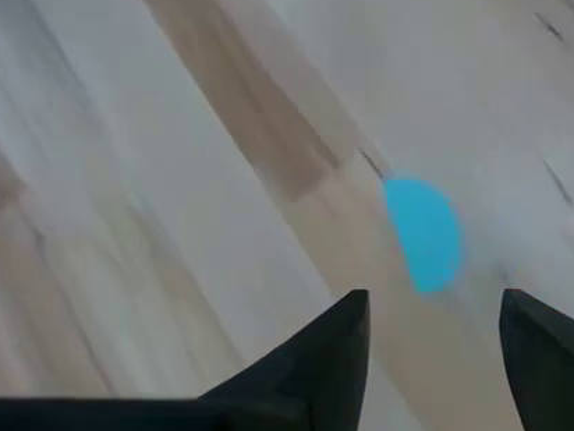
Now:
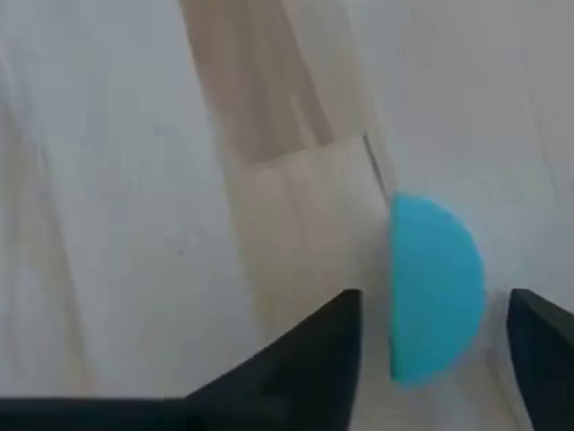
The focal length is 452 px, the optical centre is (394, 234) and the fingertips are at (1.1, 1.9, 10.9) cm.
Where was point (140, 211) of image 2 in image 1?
[241, 254]
